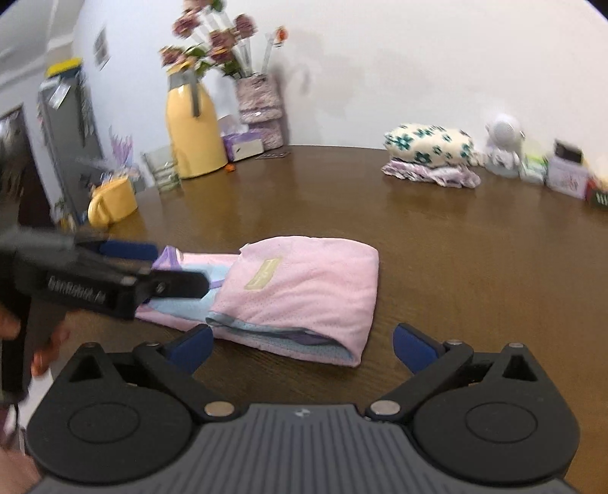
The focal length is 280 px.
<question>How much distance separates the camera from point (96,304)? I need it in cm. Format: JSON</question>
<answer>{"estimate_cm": 11.2}</answer>
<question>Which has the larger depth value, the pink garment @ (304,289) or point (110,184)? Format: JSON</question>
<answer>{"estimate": "point (110,184)"}</answer>
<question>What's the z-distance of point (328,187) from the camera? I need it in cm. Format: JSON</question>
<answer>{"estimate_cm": 47.7}</answer>
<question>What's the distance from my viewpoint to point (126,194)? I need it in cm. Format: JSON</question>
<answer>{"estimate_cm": 51.8}</answer>
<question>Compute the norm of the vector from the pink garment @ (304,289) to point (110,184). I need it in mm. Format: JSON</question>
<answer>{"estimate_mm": 561}</answer>
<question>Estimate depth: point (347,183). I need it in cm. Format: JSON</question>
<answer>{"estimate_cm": 48.5}</answer>
